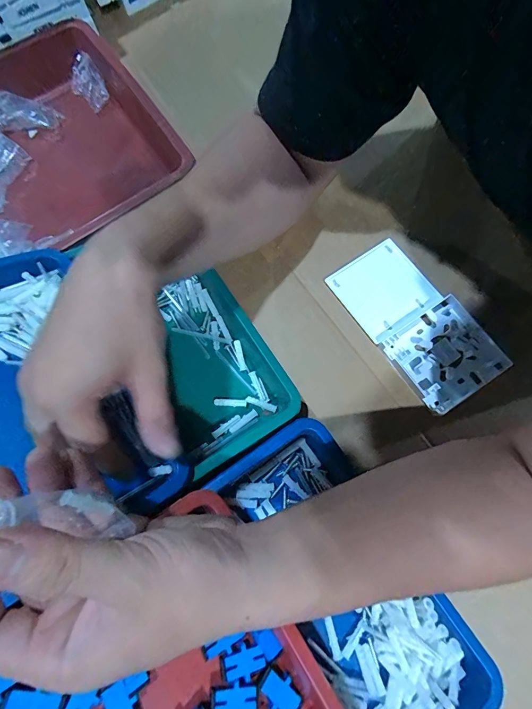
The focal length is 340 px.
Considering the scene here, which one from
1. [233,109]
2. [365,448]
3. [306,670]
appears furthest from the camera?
[233,109]

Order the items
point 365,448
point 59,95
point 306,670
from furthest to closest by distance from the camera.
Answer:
point 59,95 → point 365,448 → point 306,670

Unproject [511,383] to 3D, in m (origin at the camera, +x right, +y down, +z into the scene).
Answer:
(0.239, 0.029, 0.336)

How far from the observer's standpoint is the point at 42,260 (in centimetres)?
29.6

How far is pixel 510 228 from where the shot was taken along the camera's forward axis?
1.165ft

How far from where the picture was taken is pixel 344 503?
22.0 cm

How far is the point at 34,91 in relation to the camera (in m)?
0.419

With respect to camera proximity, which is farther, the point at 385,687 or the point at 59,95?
the point at 59,95

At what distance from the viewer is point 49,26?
39.1cm

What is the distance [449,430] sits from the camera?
320mm

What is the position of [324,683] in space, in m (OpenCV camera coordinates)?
(0.042, 0.237, 0.248)

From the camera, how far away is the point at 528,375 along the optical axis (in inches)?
13.18

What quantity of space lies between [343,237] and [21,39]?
42.3 cm

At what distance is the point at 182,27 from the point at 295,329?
44.1cm

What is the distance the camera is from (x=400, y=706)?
251 mm

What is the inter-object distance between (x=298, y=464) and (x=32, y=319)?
26.1cm

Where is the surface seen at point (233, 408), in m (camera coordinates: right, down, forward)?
(-0.030, 0.051, 0.322)

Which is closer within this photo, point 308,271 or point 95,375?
point 95,375

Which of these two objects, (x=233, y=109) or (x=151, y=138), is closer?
(x=151, y=138)

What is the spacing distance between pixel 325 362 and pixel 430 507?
16.8 centimetres

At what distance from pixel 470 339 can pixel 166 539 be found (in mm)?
315

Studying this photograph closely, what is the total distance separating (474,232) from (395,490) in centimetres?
29.3

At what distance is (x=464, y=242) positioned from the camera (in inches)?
14.48
